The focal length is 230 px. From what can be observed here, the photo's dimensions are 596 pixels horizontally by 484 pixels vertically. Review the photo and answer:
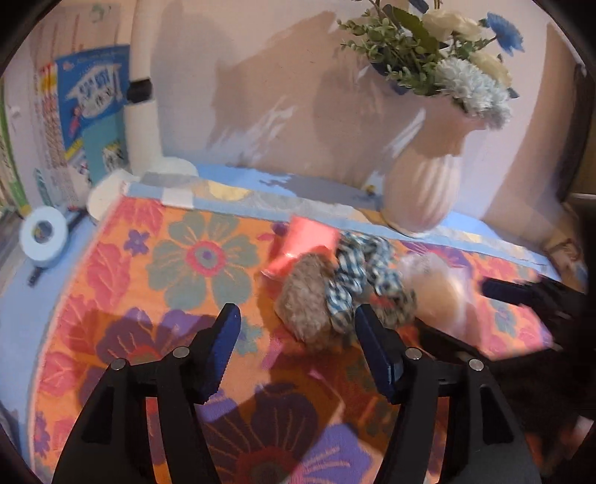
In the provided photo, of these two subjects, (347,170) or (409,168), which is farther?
(347,170)

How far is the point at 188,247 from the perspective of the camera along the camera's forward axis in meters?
0.178

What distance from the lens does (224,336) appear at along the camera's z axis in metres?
0.095

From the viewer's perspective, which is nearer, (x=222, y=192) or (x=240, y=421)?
(x=240, y=421)

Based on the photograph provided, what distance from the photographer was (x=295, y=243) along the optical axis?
17.4cm

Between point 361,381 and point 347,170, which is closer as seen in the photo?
point 361,381

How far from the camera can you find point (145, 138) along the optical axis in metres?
0.215

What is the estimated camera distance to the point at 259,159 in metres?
0.313

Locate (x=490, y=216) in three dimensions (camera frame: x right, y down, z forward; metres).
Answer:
(0.419, -0.070, 0.354)

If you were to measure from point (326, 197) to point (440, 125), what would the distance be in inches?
6.64

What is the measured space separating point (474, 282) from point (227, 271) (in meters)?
0.266

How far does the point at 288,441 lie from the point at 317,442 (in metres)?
0.016

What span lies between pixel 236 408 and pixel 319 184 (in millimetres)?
288

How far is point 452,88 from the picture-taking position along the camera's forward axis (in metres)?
0.124

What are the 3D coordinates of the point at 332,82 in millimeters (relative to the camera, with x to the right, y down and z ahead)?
(48, -212, 232)

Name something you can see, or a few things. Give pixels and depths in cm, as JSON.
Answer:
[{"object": "pink packet", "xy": [306, 242], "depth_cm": 17.5}, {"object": "brown fuzzy ball", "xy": [306, 302], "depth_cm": 12.5}, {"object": "blue checked scrunchie", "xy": [358, 272], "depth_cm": 12.5}, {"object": "flowered cloth", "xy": [112, 268], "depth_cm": 14.2}]

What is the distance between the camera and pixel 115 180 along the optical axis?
228 millimetres

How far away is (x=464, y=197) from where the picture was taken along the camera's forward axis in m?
0.333
